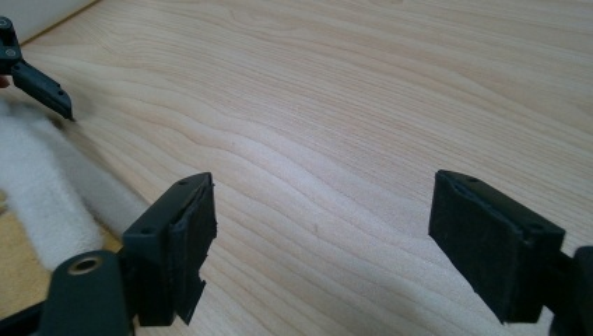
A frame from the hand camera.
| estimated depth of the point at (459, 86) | 0.185m |
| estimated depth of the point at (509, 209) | 0.069m |
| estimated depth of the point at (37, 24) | 0.307m |
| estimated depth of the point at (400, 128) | 0.175m |
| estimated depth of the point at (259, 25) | 0.258m |
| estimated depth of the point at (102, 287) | 0.055m |
